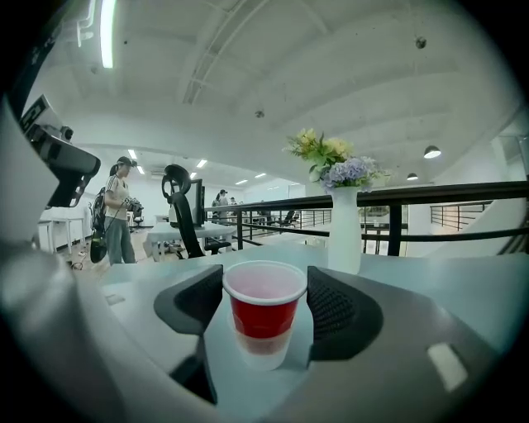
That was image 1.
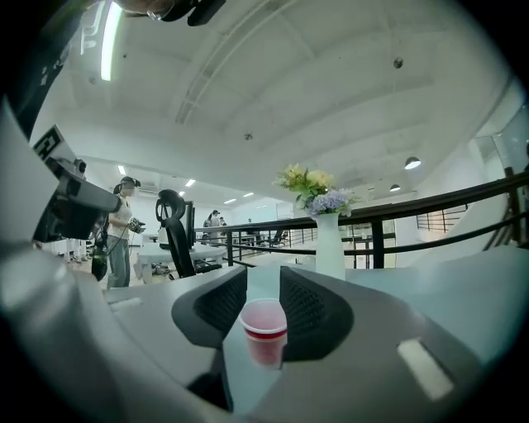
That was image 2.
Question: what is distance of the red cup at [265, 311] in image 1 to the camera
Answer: About 0.06 metres

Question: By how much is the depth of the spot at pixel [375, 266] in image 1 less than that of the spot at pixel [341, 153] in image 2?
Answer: 3.52 metres

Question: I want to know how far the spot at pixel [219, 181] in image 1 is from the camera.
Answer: About 5.98 metres

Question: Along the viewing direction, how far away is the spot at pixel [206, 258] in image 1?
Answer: About 0.45 metres

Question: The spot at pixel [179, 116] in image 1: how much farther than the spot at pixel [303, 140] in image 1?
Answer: About 1.80 metres

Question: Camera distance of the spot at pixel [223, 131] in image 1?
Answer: About 2.86 metres

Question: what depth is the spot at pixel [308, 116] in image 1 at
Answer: About 2.99 metres

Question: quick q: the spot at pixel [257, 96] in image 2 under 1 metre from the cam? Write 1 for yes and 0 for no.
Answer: 0

